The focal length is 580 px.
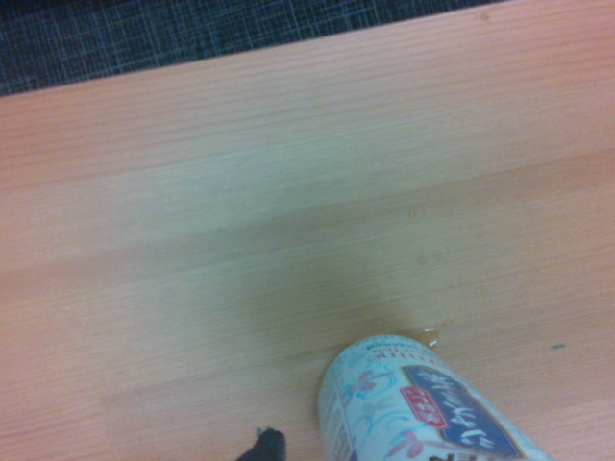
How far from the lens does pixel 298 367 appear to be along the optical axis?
0.229m

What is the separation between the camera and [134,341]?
0.745ft

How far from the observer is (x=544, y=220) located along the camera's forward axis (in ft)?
0.765

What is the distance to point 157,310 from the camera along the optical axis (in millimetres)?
228

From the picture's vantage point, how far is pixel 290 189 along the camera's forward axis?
0.230 metres

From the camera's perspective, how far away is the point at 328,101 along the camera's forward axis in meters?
0.231

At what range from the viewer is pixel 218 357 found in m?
0.228

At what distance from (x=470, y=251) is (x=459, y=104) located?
59 mm

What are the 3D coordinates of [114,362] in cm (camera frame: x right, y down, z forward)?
(-7.5, 5.3, 22.7)

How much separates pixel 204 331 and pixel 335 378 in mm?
57

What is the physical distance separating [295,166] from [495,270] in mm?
89

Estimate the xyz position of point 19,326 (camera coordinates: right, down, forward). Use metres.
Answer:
(-0.111, 0.039, 0.226)

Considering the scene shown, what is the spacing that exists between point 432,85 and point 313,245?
3.12 inches

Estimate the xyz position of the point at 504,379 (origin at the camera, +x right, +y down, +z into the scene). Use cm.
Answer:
(7.7, 6.1, 23.2)

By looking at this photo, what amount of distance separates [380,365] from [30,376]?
5.32 inches

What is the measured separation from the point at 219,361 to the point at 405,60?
14.0cm

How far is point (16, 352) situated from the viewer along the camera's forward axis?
0.226 metres

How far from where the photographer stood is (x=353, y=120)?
232 millimetres
